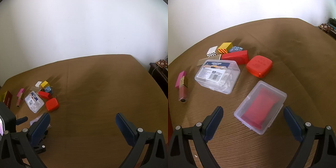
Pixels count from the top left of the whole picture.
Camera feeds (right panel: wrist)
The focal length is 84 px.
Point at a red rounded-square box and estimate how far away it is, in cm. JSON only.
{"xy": [259, 68], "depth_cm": 18.5}
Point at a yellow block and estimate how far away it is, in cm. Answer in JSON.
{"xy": [225, 47], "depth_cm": 22.6}
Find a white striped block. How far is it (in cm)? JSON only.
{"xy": [212, 52], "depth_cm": 23.5}
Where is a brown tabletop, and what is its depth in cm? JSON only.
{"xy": [301, 73], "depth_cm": 17.8}
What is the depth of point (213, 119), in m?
0.077
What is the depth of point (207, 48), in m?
0.317
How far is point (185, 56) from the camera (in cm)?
33.9
